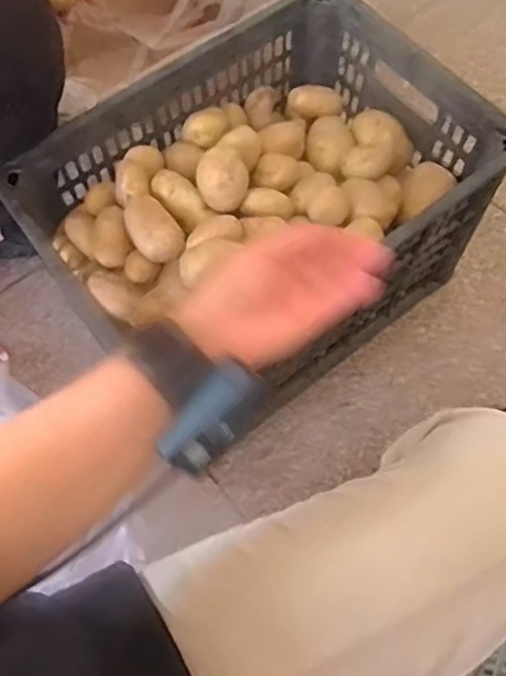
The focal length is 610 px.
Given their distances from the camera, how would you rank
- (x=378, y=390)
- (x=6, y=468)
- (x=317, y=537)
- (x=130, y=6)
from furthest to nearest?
1. (x=130, y=6)
2. (x=378, y=390)
3. (x=317, y=537)
4. (x=6, y=468)

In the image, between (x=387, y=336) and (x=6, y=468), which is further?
(x=387, y=336)

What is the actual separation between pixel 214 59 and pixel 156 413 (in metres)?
0.54

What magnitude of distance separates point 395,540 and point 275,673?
0.346ft

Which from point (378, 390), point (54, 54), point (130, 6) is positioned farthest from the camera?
point (130, 6)

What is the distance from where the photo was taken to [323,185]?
699 millimetres

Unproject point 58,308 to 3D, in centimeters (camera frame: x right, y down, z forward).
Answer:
(-29.9, -4.5, 93.5)

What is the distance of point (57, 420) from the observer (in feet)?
1.16

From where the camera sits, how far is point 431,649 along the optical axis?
36.0cm

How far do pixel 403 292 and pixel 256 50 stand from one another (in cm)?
37.5

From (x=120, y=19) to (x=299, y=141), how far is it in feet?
1.65

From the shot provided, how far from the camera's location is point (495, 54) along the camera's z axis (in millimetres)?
1120

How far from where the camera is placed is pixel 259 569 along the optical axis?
1.256 feet

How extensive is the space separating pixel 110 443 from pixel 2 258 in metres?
0.69

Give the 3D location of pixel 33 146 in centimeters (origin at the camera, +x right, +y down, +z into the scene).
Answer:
(-24.3, -21.1, 66.9)

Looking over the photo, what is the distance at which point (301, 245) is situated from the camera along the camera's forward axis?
0.41 meters

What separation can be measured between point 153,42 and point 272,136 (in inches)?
18.43

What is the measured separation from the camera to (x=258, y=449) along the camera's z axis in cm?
84.3

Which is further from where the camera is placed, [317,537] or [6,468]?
[317,537]

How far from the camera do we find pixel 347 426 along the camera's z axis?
2.826ft

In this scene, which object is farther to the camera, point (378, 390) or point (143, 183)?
point (378, 390)

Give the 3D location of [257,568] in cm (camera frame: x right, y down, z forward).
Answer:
(0.2, 14.3, 38.4)

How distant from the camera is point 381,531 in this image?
358 millimetres
